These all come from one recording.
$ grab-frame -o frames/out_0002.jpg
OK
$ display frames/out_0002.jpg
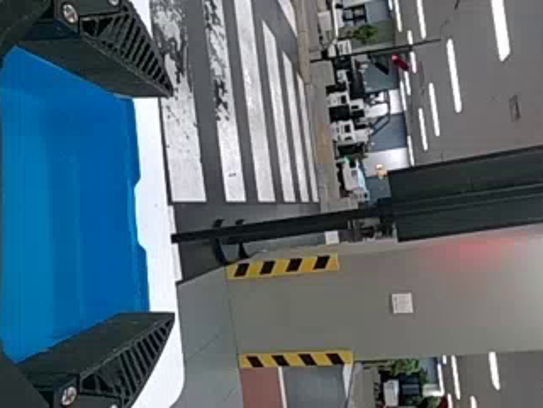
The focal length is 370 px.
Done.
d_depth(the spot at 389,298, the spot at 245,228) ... 0.52 m.
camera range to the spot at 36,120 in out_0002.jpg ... 0.45 m.
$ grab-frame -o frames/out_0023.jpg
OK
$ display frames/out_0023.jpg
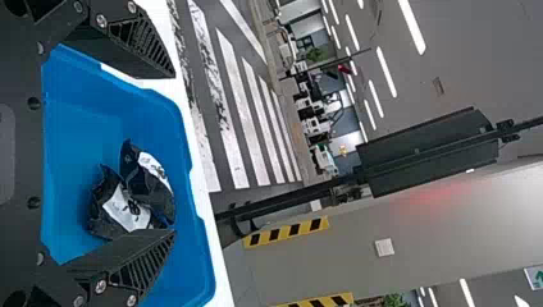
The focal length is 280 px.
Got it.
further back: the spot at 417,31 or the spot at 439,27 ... The spot at 417,31.
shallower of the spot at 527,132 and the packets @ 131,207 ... The packets @ 131,207.
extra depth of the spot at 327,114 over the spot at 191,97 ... 5.98 m.
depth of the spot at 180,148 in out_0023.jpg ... 0.46 m.
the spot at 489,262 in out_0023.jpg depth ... 2.04 m.
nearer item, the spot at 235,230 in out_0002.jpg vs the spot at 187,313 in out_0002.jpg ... The spot at 235,230 in out_0002.jpg.
